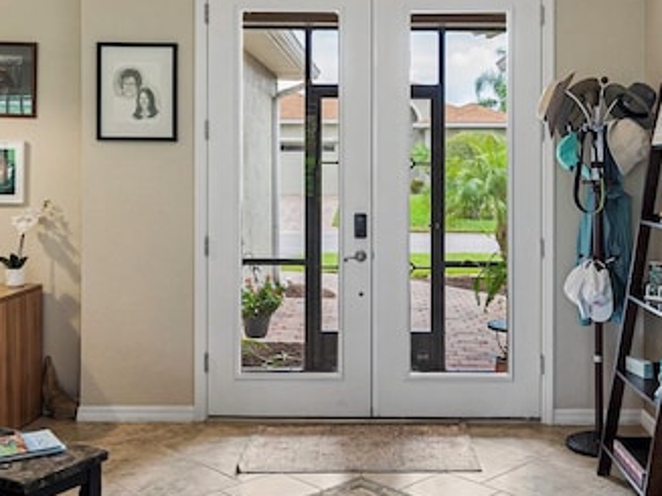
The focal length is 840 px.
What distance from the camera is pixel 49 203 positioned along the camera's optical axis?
4751 millimetres

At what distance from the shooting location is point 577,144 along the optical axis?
3897 millimetres

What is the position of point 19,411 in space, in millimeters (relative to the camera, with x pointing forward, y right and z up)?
(4512, -1587, -825)

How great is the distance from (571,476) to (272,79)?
8.14 feet

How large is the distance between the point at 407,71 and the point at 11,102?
7.24ft

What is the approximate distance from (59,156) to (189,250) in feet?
3.02

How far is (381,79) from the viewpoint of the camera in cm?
444

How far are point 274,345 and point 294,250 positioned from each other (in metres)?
0.53

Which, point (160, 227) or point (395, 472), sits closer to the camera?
point (395, 472)

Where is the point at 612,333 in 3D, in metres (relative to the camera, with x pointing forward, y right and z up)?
(4.47, 1.50, -0.45)

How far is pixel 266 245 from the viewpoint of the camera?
15.1 feet

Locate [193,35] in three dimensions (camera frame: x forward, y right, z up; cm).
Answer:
(448, -74, 114)

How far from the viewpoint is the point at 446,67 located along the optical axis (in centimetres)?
444

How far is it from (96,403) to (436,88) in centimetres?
249

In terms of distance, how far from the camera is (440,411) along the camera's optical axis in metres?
4.62

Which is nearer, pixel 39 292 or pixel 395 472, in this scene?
pixel 395 472

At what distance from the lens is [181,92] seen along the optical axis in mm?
4513

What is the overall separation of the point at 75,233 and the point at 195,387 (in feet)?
3.54

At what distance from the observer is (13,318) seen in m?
4.44

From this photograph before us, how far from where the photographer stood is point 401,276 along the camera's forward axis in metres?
4.55

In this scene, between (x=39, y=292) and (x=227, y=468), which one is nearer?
(x=227, y=468)
